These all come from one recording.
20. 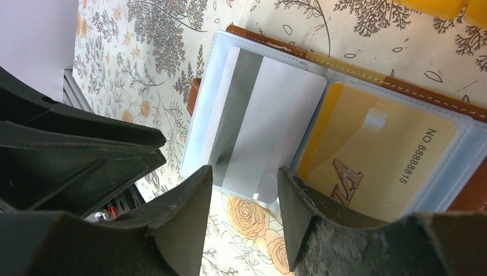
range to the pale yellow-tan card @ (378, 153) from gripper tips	2.9in
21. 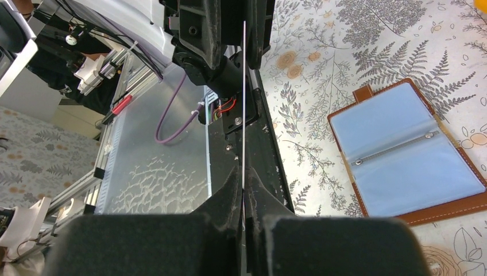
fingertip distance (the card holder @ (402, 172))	7.3in
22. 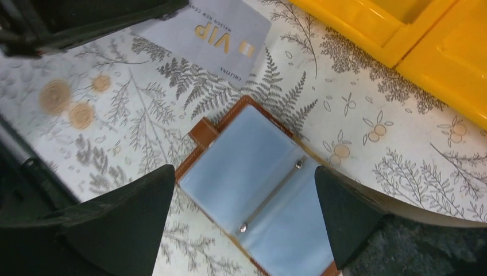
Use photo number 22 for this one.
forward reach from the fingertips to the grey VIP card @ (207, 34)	3.1in
